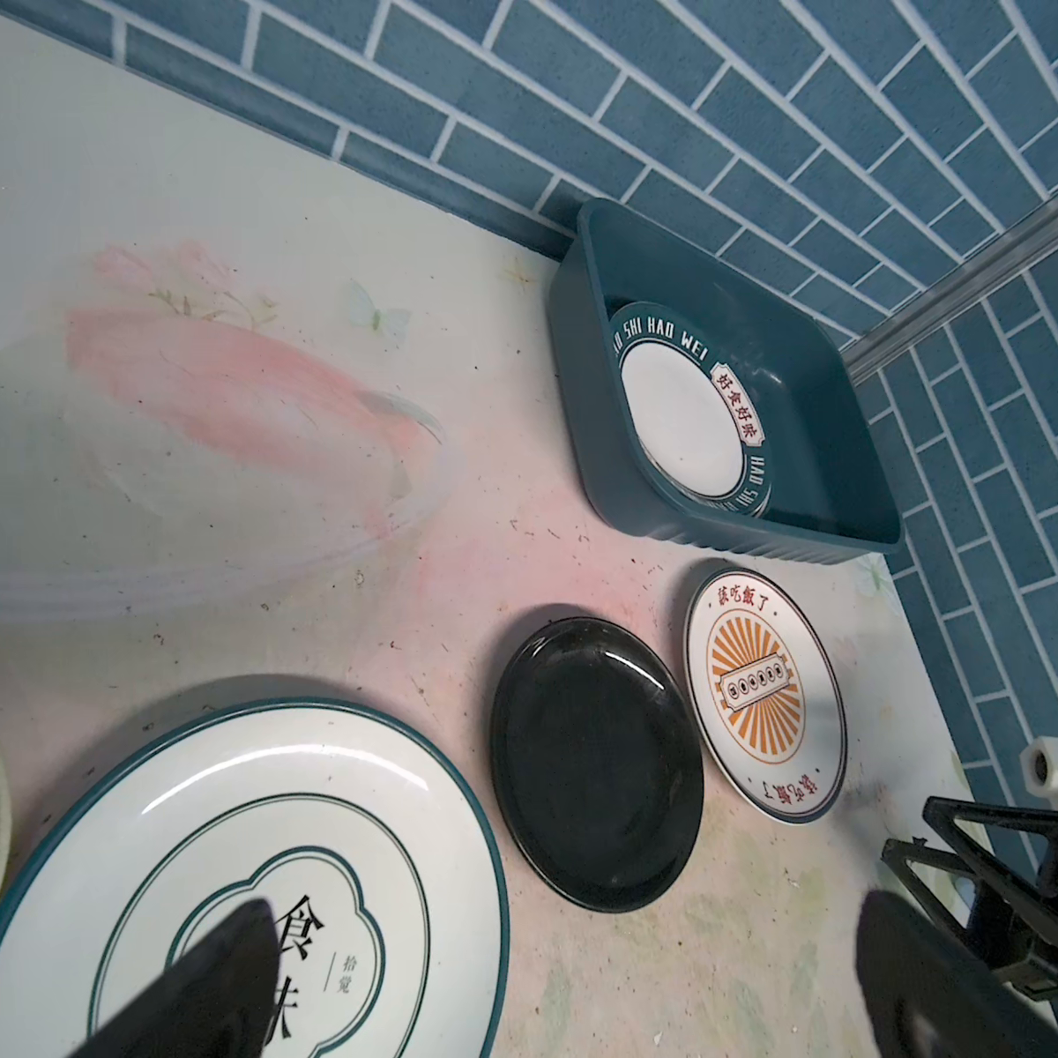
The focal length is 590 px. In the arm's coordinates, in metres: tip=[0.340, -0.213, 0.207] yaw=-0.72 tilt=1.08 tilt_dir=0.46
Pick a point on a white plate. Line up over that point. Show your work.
White plate: pixel (302, 806)
Going straight down, the gripper lands at: (267, 924)
Gap right in the picture ≈ 0.005 m
Gap up in the picture ≈ 0.041 m
Picture right, in the arm's axes = (cos(yaw), sin(yaw)) = (cos(-0.72), sin(-0.72)) = (0.752, -0.659)
Picture up, in the arm's axes = (-sin(yaw), cos(yaw)) = (0.659, 0.752)
Move = gap right × picture right + gap up × picture up = 0.005 × (0.752, -0.659) + 0.041 × (0.659, 0.752) = (0.031, 0.028) m
Target = tip + move = (0.340, -0.213) + (0.031, 0.028) = (0.371, -0.185) m
Length of the move = √(0.031² + 0.028²) = 0.042 m
Already lined up (within 0.02 m)? 0.042 ≥ 0.02, so no
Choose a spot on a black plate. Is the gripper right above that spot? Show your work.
Black plate: pixel (591, 725)
Going straight down, the gripper lands at: (267, 924)
Gap right in the picture ≈ 0.155 m
Gap up in the picture ≈ 0.095 m
Picture right, in the arm's axes = (cos(yaw), sin(yaw)) = (cos(-0.72), sin(-0.72)) = (0.752, -0.659)
Picture up, in the arm's axes = (-sin(yaw), cos(yaw)) = (0.659, 0.752)
Move = gap right × picture right + gap up × picture up = 0.155 × (0.752, -0.659) + 0.095 × (0.659, 0.752) = (0.179, -0.031) m
Target = tip + move = (0.340, -0.213) + (0.179, -0.031) = (0.519, -0.244) m
Length of the move = √(0.179² + (-0.031)²) = 0.182 m
Lined up (within 0.02 m)? 0.182 ≥ 0.02, so no
